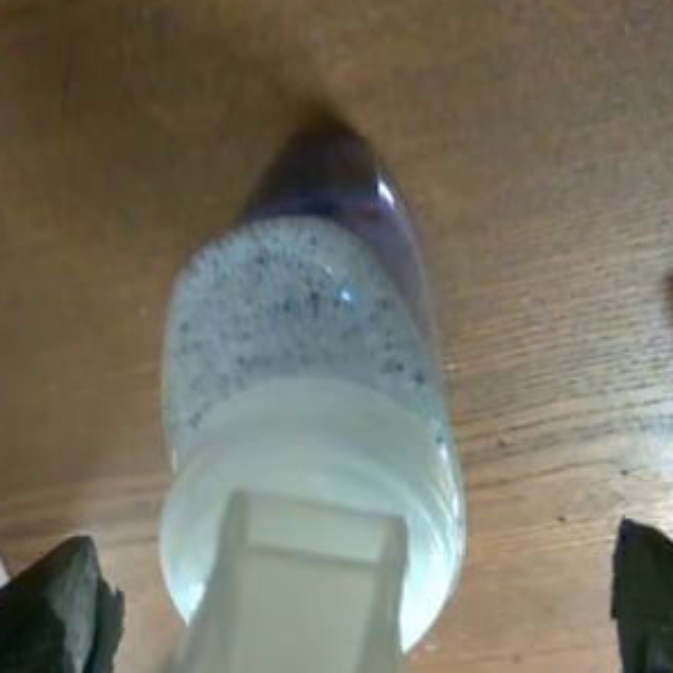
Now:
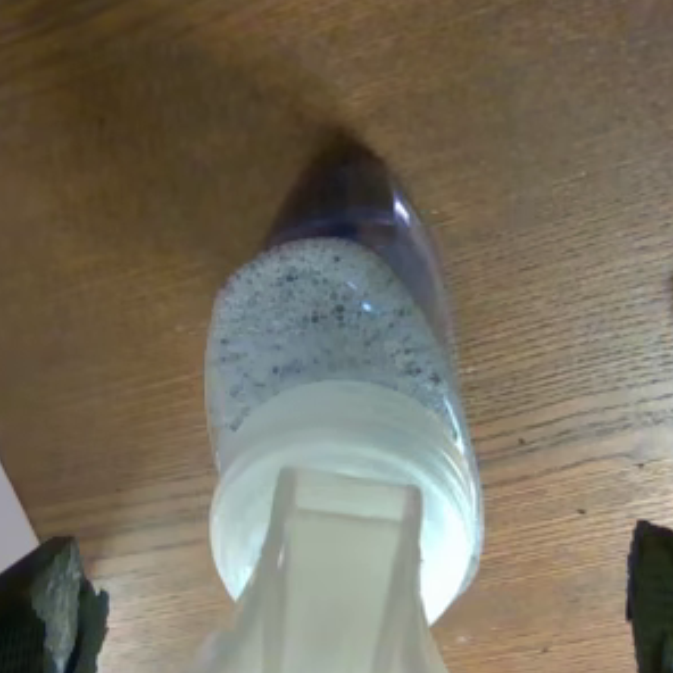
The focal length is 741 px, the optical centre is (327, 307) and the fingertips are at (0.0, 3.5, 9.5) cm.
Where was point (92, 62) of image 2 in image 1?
[58, 20]
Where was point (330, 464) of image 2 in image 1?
[293, 476]
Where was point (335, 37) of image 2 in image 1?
[321, 6]
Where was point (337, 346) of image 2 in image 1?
[311, 338]
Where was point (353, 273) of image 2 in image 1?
[332, 258]
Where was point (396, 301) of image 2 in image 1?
[379, 290]
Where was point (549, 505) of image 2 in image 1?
[527, 512]
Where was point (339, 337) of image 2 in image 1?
[314, 328]
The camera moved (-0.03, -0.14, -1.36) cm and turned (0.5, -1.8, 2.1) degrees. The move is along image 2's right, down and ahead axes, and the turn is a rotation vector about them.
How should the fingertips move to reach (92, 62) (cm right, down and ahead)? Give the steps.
Same point in image 1: (58, 20)
Lens distortion: small
Corrected for the turn = (58, 20) rotated by (-0.5, 1.8, -2.1) degrees = (75, 40)
Disparity in y = 40 - 62 = -22 px
Pixels from centre = 40 - 307 = -267 px
Depth = (focal length * move down - pixels from centre * move ahead) / disparity = (741 * (-0.14) - (-267) * (-1.36)) / (-22) = (-103.74 - 363.12) / (-22) = -466.86 / (-22) = 21.2 cm
Right of the camera = (x - centre x) * depth / focal length = (92 - 327) * 21.2 / 741 = -6.7 cm
Down from the camera = (y - centre y) * depth / focal length = (62 - 307) * 21.2 / 741 = -7.0 cm
Offset = (right, down, depth) - fingertips = (-6.7, -7.0, 21.2) - (0.0, 3.5, 9.5) = (-6.7, -10.5, 11.7) cm
Between the fingers? no
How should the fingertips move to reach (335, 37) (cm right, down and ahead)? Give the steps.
Same point in image 1: (321, 6)
Lens distortion: small
Corrected for the turn = (321, 6) rotated by (-0.5, 1.8, -2.1) degrees = (333, 13)
Disparity in y = 13 - 37 = -24 px
Pixels from centre = 13 - 307 = -294 px
Depth = (focal length * move down - pixels from centre * move ahead) / disparity = (741 * (-0.14) - (-294) * (-1.36)) / (-24) = (-103.74 - 399.84) / (-24) = -503.58 / (-24) = 21.0 cm
Right of the camera = (x - centre x) * depth / focal length = (335 - 327) * 21.0 / 741 = 0.2 cm
Down from the camera = (y - centre y) * depth / focal length = (37 - 307) * 21.0 / 741 = -7.7 cm
Offset = (right, down, depth) - fingertips = (0.2, -7.7, 21.0) - (0.0, 3.5, 9.5) = (0.2, -11.2, 11.5) cm
Between the fingers? no
